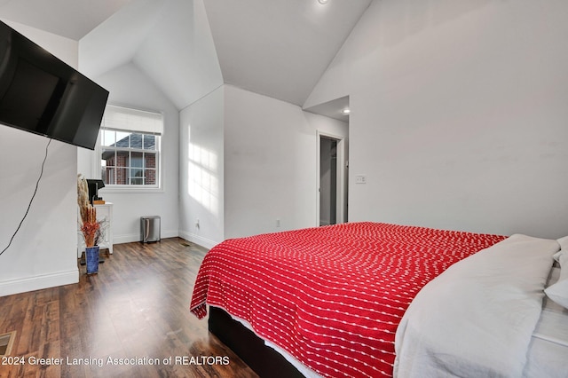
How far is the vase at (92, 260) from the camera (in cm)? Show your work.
Edge pixels: (92, 246), (92, 274)
Actual size ≈ 30.6 cm
Apparent size = 274 − 246 = 28 px
Focal length ≈ 270 px
Depth = focal length × actual size / apparent size = 270 × 30.6 / 28 = 295.1 cm
